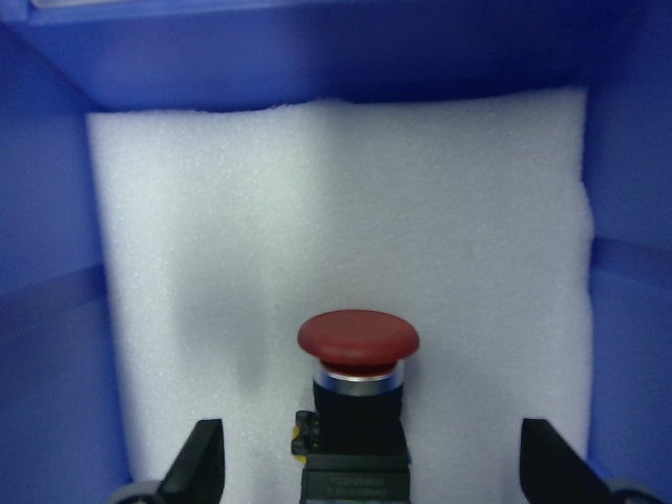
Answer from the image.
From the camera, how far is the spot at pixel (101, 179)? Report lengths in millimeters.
170 millimeters
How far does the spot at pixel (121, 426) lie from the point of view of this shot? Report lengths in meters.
0.180 meters
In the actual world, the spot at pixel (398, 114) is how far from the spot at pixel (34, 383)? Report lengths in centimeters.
13.9 centimeters
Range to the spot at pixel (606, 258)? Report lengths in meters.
0.161 meters
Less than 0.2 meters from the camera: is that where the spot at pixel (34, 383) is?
yes
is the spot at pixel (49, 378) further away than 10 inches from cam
no
